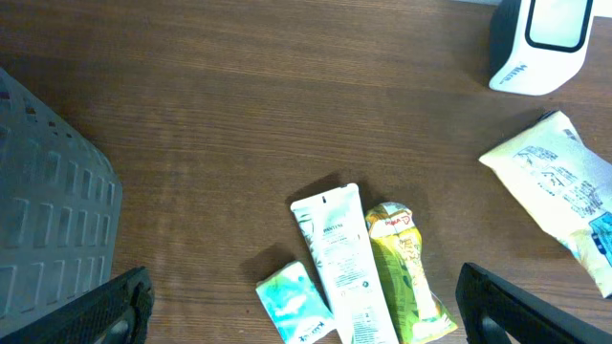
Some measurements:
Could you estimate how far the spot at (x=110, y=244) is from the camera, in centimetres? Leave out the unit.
31.4
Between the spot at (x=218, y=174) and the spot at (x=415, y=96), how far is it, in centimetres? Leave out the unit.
26.8
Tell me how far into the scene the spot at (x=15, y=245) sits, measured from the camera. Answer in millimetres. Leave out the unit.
171
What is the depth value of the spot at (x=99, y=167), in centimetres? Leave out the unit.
28.3
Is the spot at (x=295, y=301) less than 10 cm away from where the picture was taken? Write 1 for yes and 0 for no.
0
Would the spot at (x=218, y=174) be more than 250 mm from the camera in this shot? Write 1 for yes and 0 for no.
1
